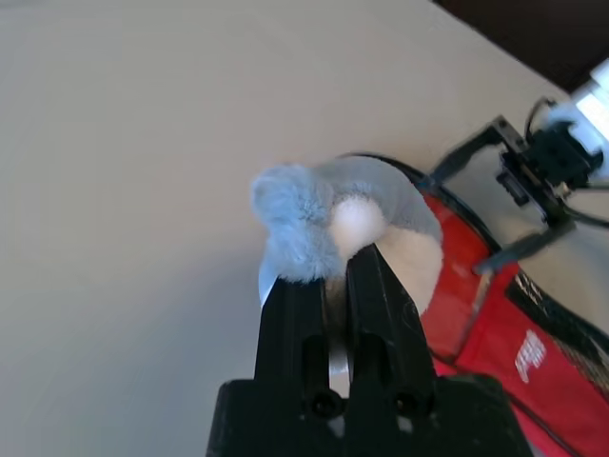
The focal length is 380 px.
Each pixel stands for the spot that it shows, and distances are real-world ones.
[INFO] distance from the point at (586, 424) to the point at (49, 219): 35.0 cm.
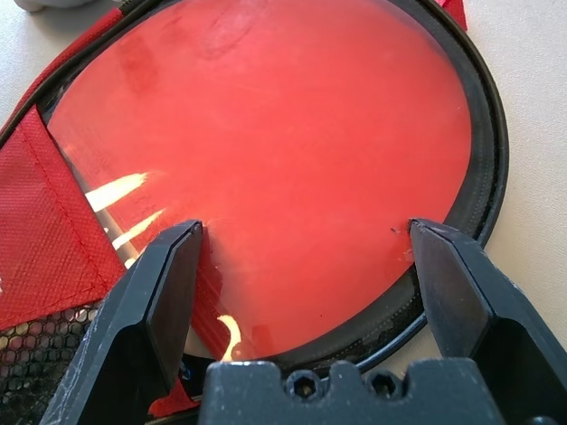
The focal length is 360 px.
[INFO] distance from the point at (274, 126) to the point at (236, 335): 7.6 cm.
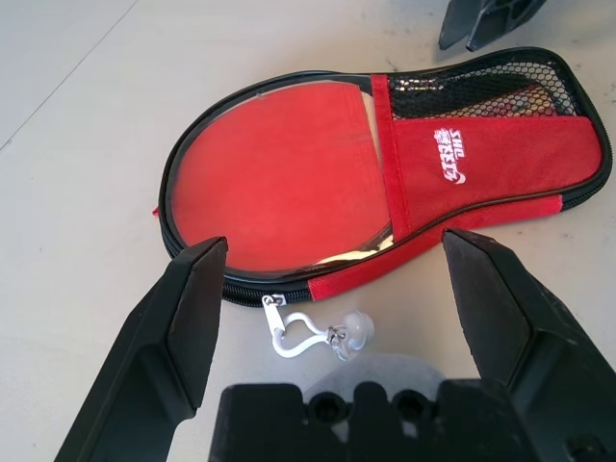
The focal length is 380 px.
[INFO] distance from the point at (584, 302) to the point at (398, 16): 27.3 cm.
